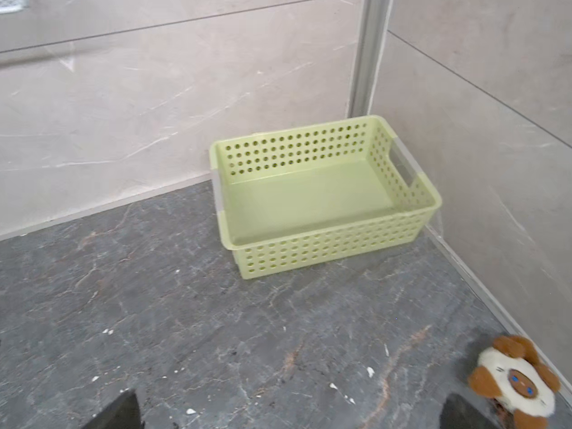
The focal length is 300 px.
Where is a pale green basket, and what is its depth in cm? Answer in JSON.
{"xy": [325, 192], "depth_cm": 52.7}
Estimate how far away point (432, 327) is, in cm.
39.0
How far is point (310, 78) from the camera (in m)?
0.540
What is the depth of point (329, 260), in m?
0.450
